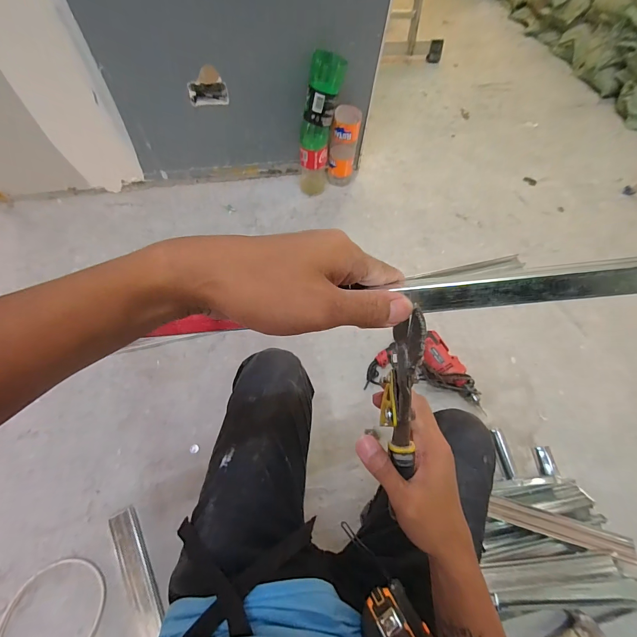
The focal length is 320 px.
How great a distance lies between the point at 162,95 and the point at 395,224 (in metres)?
0.835

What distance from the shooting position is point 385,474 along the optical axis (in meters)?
0.266

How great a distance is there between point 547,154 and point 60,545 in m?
2.057

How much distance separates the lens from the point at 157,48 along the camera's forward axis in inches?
32.79

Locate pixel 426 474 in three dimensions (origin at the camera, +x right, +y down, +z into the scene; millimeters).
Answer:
(94, 136, 277)

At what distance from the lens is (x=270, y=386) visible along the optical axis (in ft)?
1.682

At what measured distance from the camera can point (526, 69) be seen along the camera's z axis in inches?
64.47

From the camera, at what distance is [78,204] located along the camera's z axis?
1.132m

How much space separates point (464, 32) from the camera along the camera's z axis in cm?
171.6

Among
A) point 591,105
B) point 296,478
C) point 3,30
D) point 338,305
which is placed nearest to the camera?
point 338,305

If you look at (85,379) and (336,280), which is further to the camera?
(85,379)

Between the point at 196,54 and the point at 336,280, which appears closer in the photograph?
the point at 336,280

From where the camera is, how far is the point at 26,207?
1.107 meters

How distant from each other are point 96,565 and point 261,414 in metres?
0.570

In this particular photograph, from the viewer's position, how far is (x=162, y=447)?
31.23 inches

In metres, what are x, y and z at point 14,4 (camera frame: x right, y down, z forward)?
(-0.716, -0.738, 0.746)

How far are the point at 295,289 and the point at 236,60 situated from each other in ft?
3.532

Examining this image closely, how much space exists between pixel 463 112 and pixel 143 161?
139.1 cm

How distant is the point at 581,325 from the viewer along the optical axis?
101.8cm

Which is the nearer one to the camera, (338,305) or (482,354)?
(338,305)

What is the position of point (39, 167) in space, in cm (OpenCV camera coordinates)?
(-90.5, -48.9, 102.9)

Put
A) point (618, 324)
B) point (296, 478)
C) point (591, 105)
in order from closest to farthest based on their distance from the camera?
point (296, 478), point (618, 324), point (591, 105)

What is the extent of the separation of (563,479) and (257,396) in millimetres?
844
